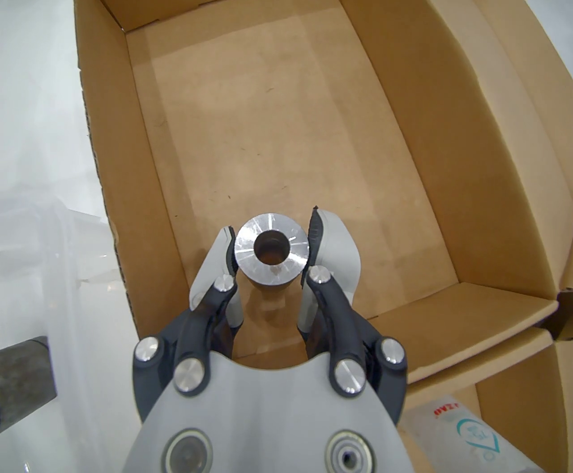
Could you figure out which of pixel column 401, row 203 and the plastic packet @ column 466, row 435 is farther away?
Pixel column 401, row 203.
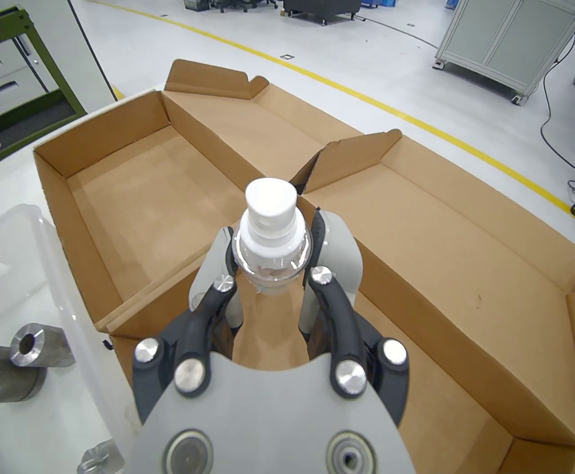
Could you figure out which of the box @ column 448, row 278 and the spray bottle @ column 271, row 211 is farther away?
The box.
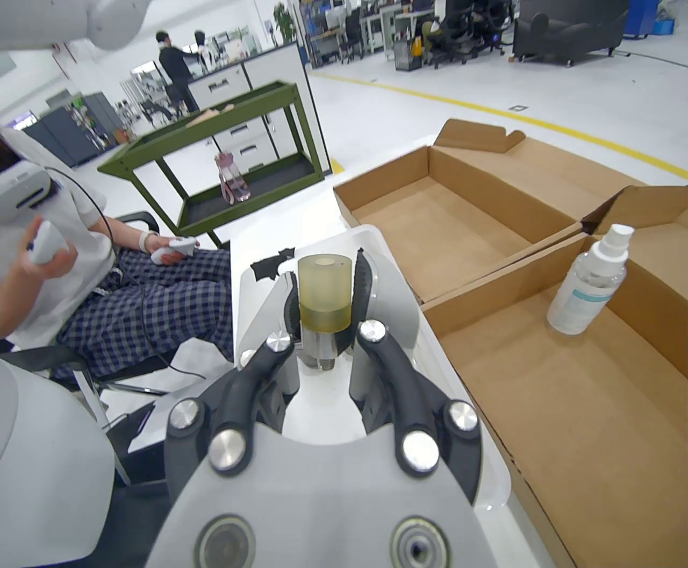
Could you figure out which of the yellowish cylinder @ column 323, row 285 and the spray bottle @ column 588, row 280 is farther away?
The spray bottle.
